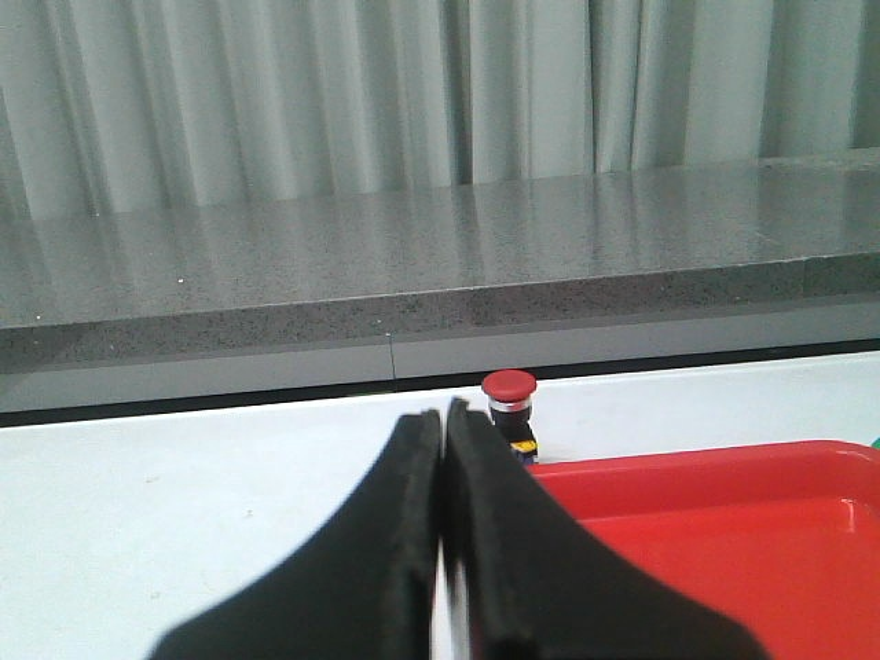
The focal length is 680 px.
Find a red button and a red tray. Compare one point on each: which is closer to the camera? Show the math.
Red button: pixel (509, 385), depth: about 46.9 cm
Red tray: pixel (765, 532), depth: about 41.4 cm
Compare the depths: 41.4 < 46.9
Closer: red tray
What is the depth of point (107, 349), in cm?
61.5
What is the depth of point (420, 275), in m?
0.663
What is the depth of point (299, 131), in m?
1.128
